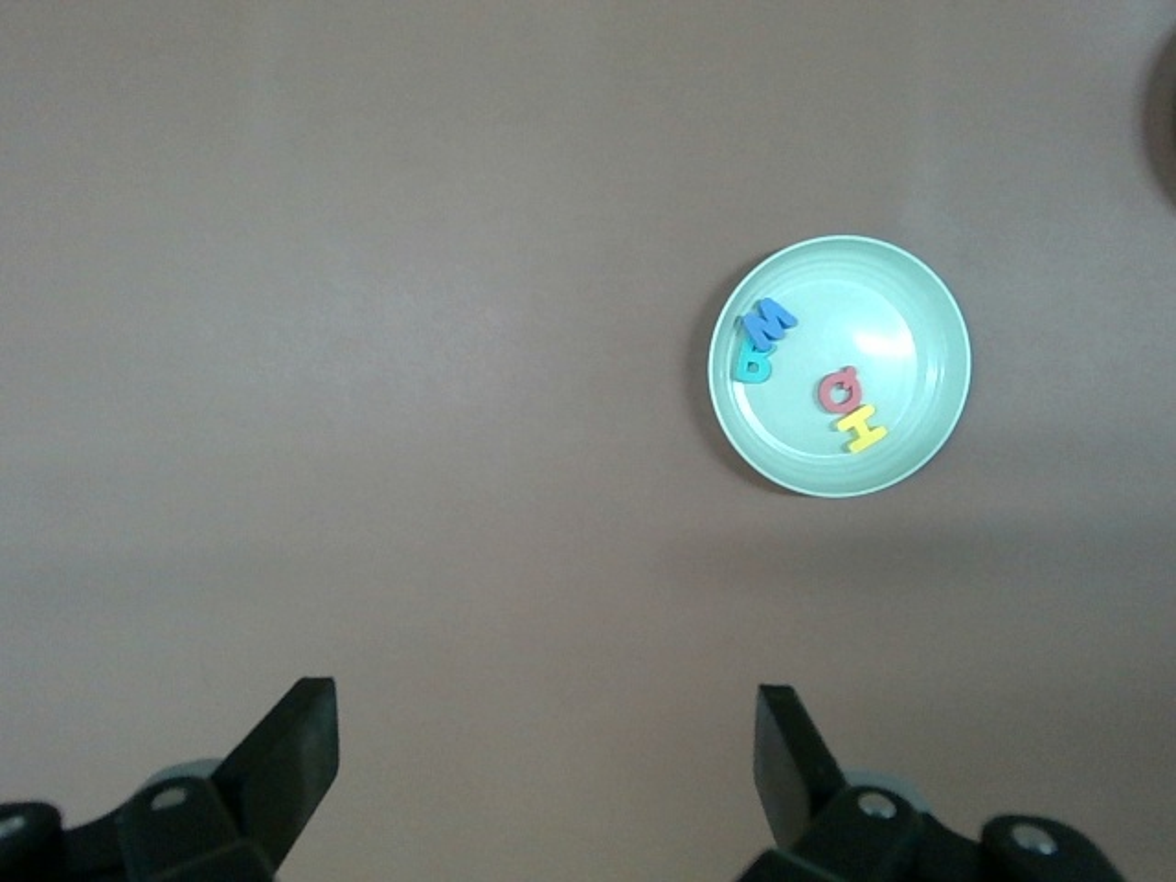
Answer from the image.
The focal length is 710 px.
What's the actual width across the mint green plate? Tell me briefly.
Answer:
Roughly 7.8 in.
